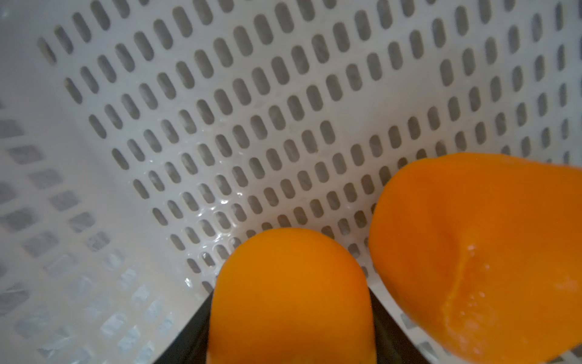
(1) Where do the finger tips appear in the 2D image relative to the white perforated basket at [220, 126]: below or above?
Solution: Below
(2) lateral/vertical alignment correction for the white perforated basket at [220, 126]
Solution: Left by 0.032 meters; up by 0.068 meters
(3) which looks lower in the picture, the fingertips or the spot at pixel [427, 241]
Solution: The fingertips
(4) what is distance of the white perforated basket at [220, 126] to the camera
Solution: About 0.092 meters
